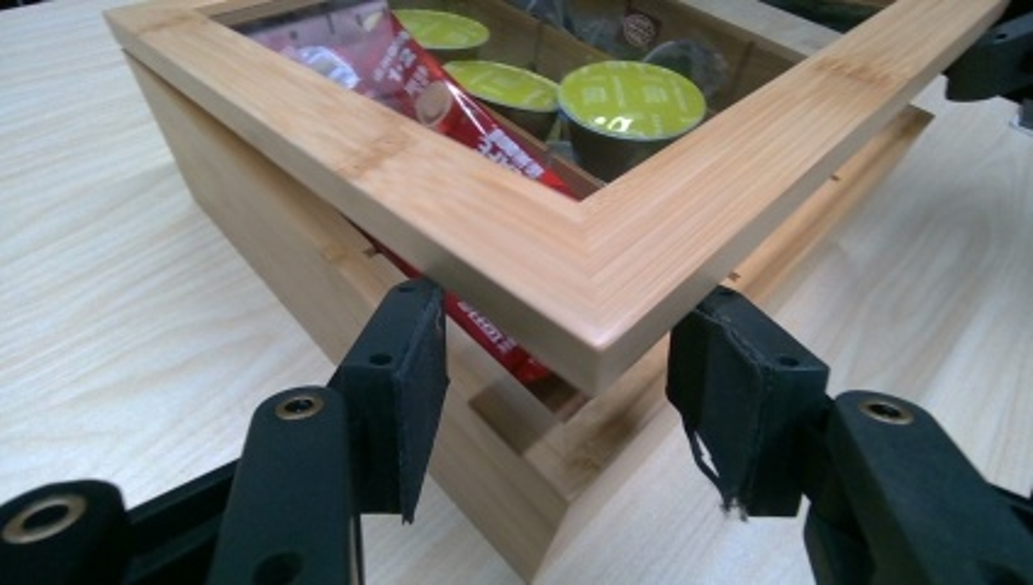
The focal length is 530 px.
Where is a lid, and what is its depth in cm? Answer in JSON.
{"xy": [624, 98], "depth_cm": 18.9}
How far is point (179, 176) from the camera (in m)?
0.264
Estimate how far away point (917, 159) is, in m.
0.327
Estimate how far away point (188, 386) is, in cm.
19.1
